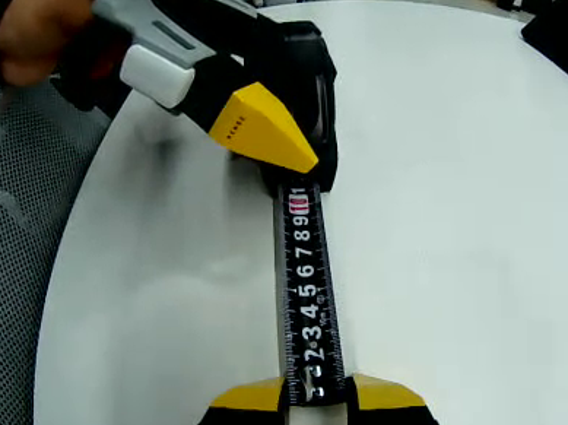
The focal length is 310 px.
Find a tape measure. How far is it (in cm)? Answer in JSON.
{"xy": [314, 370], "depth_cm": 11.5}
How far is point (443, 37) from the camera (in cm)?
31.2
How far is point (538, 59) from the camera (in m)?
0.302
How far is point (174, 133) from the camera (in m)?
0.225
